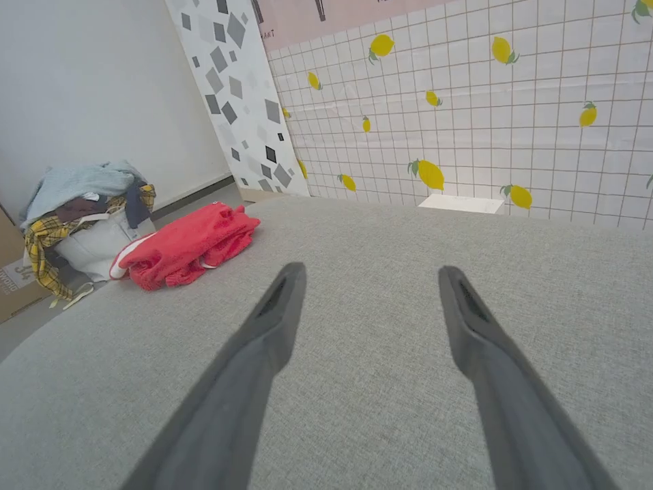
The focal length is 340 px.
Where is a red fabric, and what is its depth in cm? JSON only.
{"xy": [210, 235], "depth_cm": 40.9}
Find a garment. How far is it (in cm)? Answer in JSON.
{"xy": [49, 231], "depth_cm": 119.5}
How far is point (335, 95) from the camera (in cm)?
105.1
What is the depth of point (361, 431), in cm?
20.4
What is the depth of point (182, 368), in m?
0.289
